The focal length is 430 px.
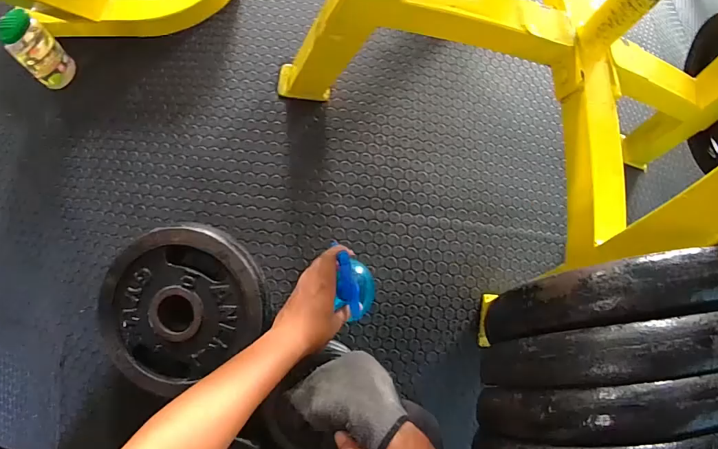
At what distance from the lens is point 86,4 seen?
1.831 feet

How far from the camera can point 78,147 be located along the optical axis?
63.9 centimetres

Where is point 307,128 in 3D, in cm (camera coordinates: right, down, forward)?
(-8.7, -16.6, 71.7)

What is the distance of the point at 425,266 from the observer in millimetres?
716

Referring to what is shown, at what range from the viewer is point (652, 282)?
25.6 centimetres

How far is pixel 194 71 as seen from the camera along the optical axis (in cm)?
69.6

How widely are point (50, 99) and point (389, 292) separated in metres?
0.74

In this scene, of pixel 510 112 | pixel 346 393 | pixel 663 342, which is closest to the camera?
pixel 663 342

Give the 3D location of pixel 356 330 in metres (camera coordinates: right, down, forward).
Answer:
(-0.001, 0.174, 0.686)

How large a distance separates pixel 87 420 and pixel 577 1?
103.6 centimetres

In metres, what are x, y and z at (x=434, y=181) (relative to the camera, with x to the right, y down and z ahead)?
(0.135, -0.075, 0.743)

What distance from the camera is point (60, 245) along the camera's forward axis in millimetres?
614

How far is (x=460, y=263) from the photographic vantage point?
2.388 ft

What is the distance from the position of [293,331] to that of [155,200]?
0.36 m

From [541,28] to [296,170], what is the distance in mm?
451

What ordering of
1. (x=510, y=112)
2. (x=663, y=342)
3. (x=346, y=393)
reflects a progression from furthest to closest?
(x=510, y=112) > (x=346, y=393) > (x=663, y=342)

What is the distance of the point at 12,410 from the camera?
543 mm

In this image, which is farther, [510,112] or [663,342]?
[510,112]

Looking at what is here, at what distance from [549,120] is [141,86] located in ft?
2.67

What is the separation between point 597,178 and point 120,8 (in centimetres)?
81.9

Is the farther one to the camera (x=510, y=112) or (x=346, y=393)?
(x=510, y=112)

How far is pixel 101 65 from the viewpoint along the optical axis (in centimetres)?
65.6
